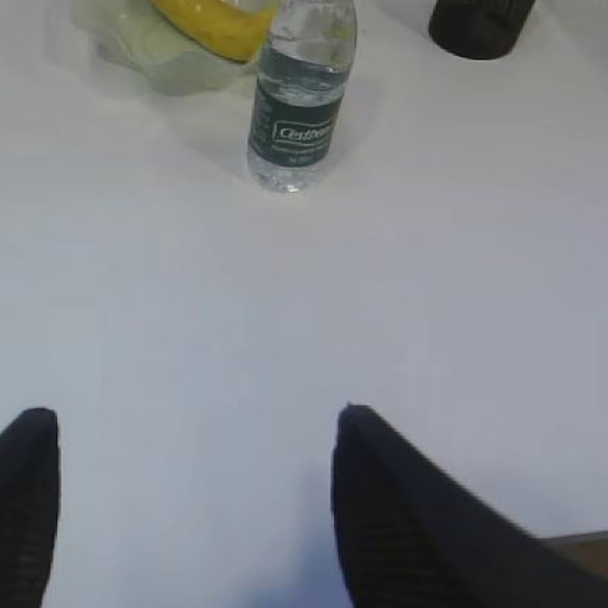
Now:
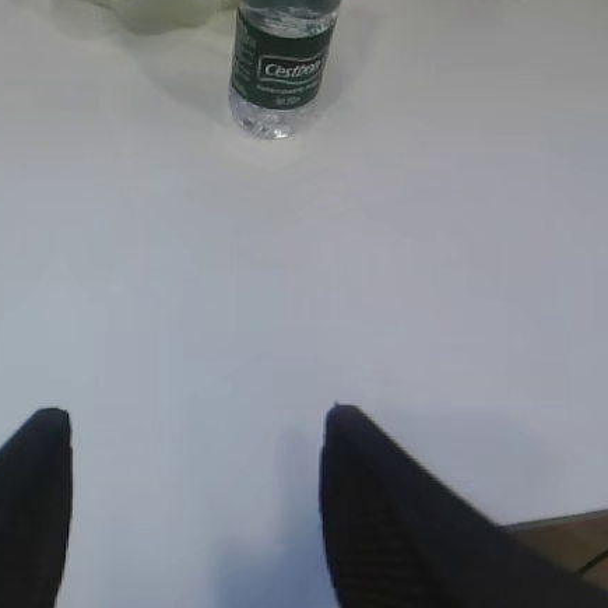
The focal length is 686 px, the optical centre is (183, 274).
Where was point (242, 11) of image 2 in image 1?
[261, 82]
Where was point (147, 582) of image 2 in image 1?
[169, 587]
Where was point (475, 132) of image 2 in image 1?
[471, 190]
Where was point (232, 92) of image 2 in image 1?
[249, 149]
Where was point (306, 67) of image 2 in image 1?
[317, 132]
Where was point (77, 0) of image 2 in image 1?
[111, 64]
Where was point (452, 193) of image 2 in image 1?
[449, 245]
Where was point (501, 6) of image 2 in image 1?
[497, 75]
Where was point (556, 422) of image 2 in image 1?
[542, 455]
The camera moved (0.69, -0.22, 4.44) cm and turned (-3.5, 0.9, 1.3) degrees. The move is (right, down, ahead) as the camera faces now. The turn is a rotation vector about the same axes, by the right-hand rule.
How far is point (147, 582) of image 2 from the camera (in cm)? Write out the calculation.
Match in image 1: (169, 587)
Lens distortion: small
Without the rotation = (169, 587) rotated by (3.5, -0.9, -1.3) degrees = (165, 538)
Parallax in y = 538 − 582 = -44 px
Pixels from centre = 538 − 274 = 264 px
Depth = (focal length × move down − pixels from centre × move ahead) ÷ parallax = (686 × (-0.22) − 264 × 4.44) ÷ (-44) = (-150.92 − 1172.16) ÷ (-44) = -1323.08 ÷ (-44) = 30.1 cm
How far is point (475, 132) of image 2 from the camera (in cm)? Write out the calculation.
Match in image 1: (471, 190)
Lens distortion: small
Without the rotation = (471, 190) rotated by (3.5, -0.9, -1.3) degrees = (459, 141)
Parallax in x = 459 − 475 = -16 px
Pixels from centre = 459 − 183 = 276 px
Depth = (focal length × move right − pixels from centre × move ahead) ÷ parallax = (686 × 0.69 − 276 × 4.44) ÷ (-16) = (473.34 − 1225.44) ÷ (-16) = -752.1 ÷ (-16) = 47.0 cm
